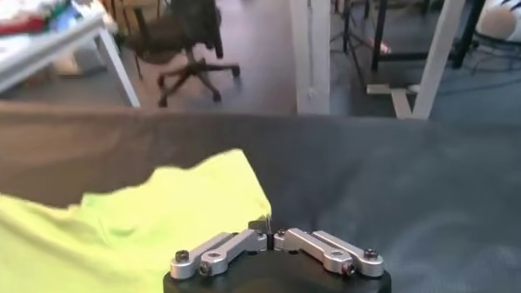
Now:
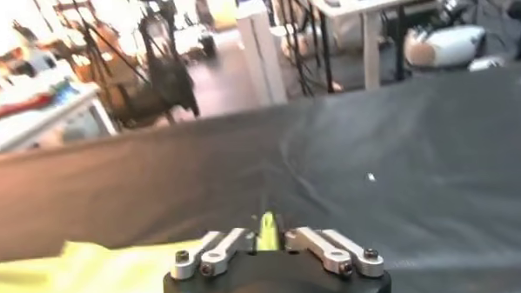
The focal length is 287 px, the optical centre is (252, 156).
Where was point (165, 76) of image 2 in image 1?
[189, 6]
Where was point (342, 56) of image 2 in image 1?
[398, 9]
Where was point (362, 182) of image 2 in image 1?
out of view
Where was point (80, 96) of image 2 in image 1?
[82, 23]
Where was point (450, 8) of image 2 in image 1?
out of view
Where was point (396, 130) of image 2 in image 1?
out of view
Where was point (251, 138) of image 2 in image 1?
[293, 182]
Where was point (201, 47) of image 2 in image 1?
out of view
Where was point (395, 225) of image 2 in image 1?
out of view
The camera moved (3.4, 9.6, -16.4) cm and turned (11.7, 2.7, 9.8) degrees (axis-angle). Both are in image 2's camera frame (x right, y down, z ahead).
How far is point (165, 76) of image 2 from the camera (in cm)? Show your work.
Same point in image 1: (189, 6)
Lens distortion: small
Without the rotation = (189, 6) rotated by (-11.7, -2.7, -9.8) degrees = (162, 85)
Shift in y = 85 - 76 = 9 px, too small to triangulate
Depth by eye: about 185.3 cm
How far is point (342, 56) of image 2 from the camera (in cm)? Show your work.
Same point in image 1: (398, 9)
Lens distortion: small
Without the rotation = (398, 9) rotated by (-11.7, -2.7, -9.8) degrees = (351, 60)
Shift in x = 351 - 342 = 9 px, too small to triangulate
Depth by eye: about 309.6 cm
